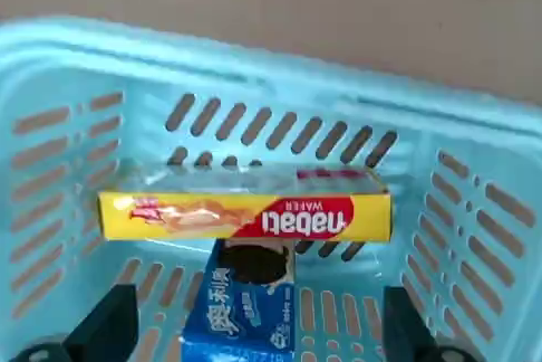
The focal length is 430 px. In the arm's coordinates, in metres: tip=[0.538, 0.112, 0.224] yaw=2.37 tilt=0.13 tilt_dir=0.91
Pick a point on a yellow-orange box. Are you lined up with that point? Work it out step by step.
Yellow-orange box: pixel (243, 215)
Going straight down, the gripper lands at: (276, 146)
Gap right in the picture ~ -0.020 m
Gap up in the picture ~ -0.022 m
Picture right, in the arm's axes = (cos(yaw), sin(yaw)) = (cos(2.37), sin(2.37)) = (-0.717, 0.697)
Picture up, in the arm's axes = (-sin(yaw), cos(yaw)) = (-0.697, -0.717)
Move = gap right * picture right + gap up * picture up = -0.020 * (-0.717, 0.697) + (-0.022) * (-0.697, -0.717) = (0.030, 0.002) m
New position = tip + move = (0.538, 0.112) + (0.030, 0.002) = (0.568, 0.114) m
Length of the move = sqrt(0.030**2 + 0.002**2) = 0.030 m
Lined up (within 0.02 m)? 0.030 >= 0.02, so no
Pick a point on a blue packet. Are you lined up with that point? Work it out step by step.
Blue packet: pixel (234, 325)
Going straight down, the gripper lands at: (276, 146)
Gap right in the picture ~ -0.020 m
Gap up in the picture ~ -0.063 m
Picture right, in the arm's axes = (cos(yaw), sin(yaw)) = (cos(2.37), sin(2.37)) = (-0.717, 0.697)
Picture up, in the arm's axes = (-sin(yaw), cos(yaw)) = (-0.697, -0.717)
Move = gap right * picture right + gap up * picture up = -0.020 * (-0.717, 0.697) + (-0.063) * (-0.697, -0.717) = (0.058, 0.031) m
New position = tip + move = (0.538, 0.112) + (0.058, 0.031) = (0.596, 0.143) m
Length of the move = sqrt(0.058**2 + 0.031**2) = 0.066 m
Lined up (within 0.02 m)? 0.066 >= 0.02, so no
